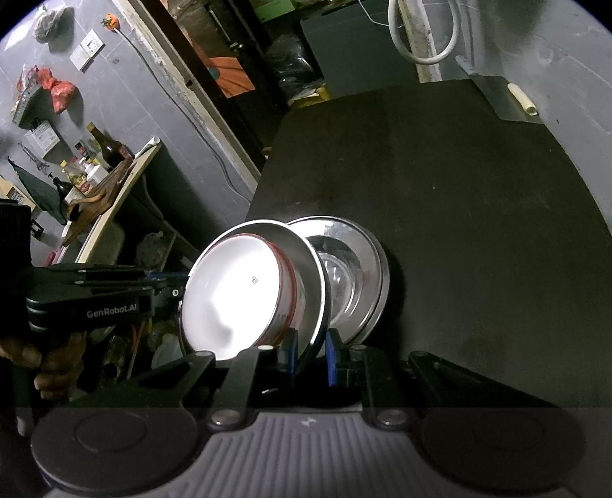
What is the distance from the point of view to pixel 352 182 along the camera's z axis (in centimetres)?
36.9

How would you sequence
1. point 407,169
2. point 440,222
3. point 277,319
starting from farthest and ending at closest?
point 407,169 → point 440,222 → point 277,319

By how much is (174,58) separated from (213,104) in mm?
235

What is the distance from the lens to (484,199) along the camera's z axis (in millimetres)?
276

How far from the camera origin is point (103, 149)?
864 millimetres

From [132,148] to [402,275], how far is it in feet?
3.805

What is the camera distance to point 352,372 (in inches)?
3.71

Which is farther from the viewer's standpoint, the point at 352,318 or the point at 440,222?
the point at 440,222

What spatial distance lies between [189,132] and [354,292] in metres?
0.937

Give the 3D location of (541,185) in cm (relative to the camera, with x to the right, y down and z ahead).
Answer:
(28.1, -9.6, 25.0)

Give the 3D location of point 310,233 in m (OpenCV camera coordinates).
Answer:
(0.000, -0.035, 0.309)

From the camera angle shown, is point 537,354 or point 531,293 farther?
point 531,293

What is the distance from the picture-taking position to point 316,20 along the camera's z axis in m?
0.804

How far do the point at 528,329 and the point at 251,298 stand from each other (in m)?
0.229

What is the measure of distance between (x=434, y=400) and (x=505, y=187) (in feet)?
1.037

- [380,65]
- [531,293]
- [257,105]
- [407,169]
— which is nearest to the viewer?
[531,293]

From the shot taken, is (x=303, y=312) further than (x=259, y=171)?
No

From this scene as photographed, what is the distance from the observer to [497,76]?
1.256 feet

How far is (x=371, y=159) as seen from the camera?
37.9 centimetres

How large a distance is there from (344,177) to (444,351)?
10.32 inches

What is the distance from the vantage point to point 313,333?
0.149 m

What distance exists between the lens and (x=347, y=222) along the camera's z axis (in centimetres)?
28.7

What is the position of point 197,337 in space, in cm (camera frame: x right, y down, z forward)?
(-6.7, 4.3, 15.7)
